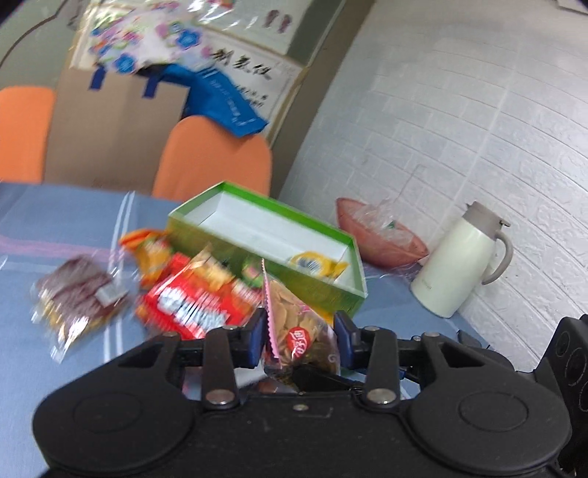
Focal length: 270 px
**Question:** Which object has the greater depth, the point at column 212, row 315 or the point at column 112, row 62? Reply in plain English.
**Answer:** The point at column 112, row 62 is more distant.

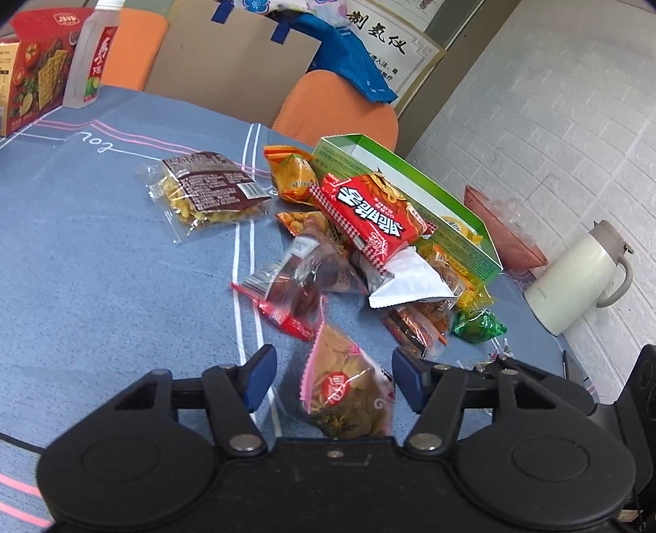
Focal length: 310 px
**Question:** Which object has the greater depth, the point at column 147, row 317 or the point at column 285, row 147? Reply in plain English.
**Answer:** The point at column 285, row 147 is more distant.

